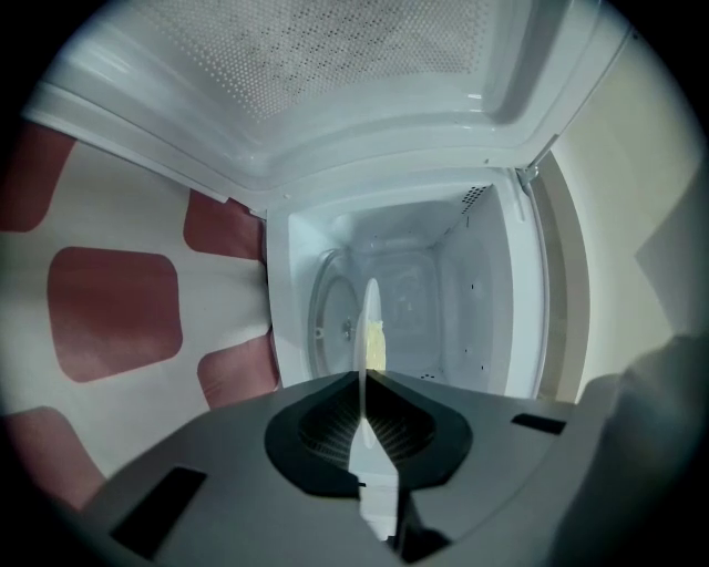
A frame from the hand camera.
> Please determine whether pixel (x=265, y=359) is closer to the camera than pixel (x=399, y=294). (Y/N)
Y
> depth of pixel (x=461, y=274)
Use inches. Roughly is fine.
9 inches
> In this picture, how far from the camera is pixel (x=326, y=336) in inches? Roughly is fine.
7 inches
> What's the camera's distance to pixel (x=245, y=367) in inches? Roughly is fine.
5 inches
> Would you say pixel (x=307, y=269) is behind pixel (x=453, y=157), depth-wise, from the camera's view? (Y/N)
Y
